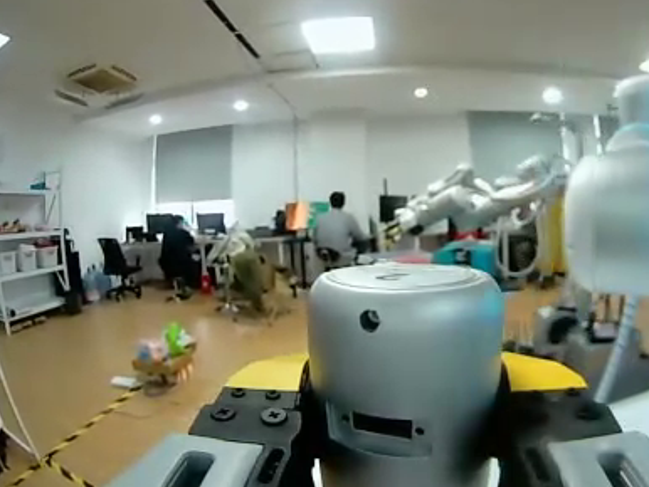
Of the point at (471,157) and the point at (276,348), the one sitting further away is the point at (471,157).
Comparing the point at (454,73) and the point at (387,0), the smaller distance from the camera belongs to the point at (387,0).
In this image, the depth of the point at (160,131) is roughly 5.13 m.
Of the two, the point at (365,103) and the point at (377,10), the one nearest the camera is the point at (377,10).
